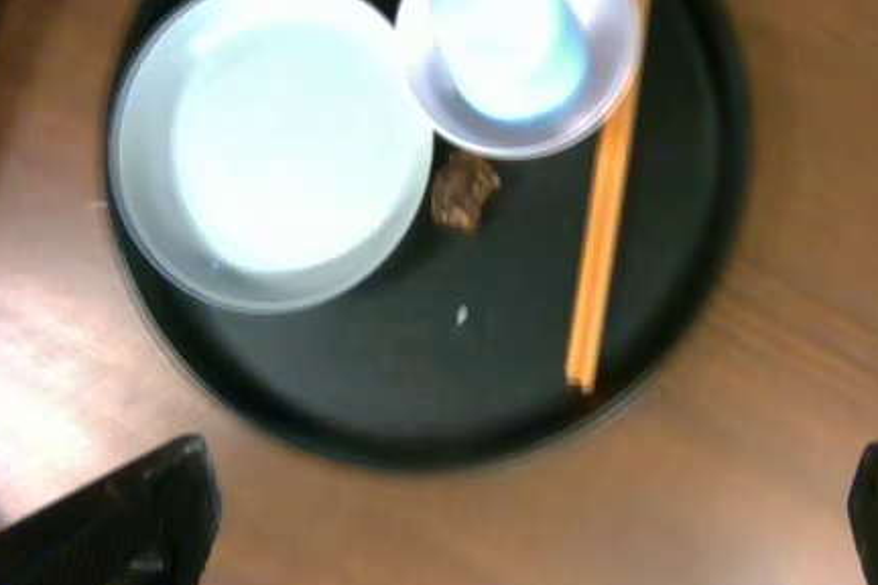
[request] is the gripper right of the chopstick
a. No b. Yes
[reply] a
